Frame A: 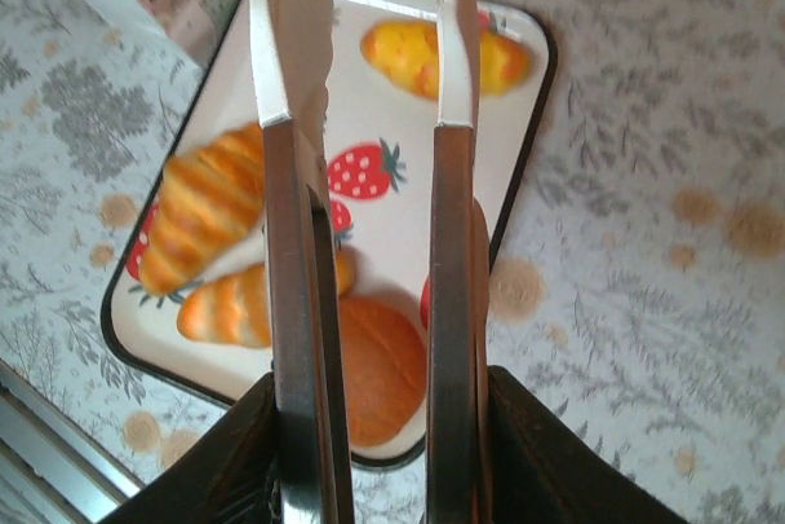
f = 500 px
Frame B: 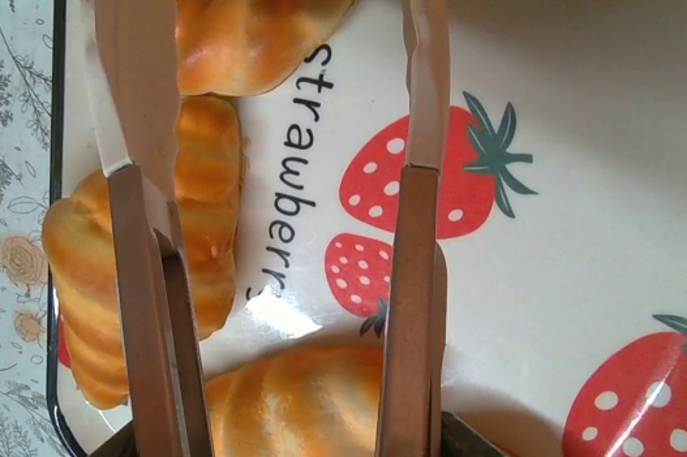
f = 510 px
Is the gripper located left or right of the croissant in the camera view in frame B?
right

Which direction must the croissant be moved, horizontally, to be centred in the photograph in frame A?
right

